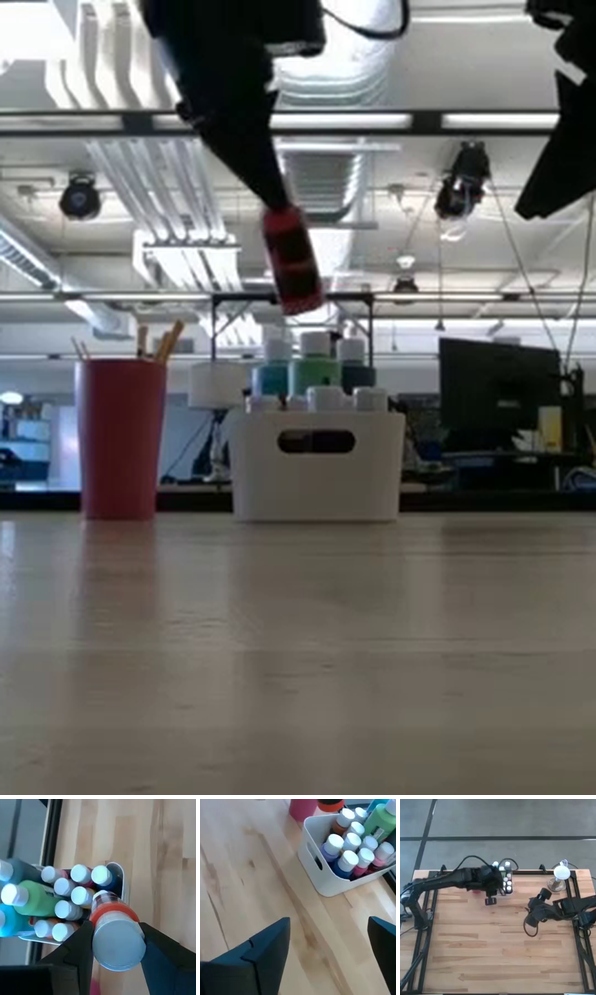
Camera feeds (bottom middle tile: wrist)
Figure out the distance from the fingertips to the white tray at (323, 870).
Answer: About 19.8 centimetres
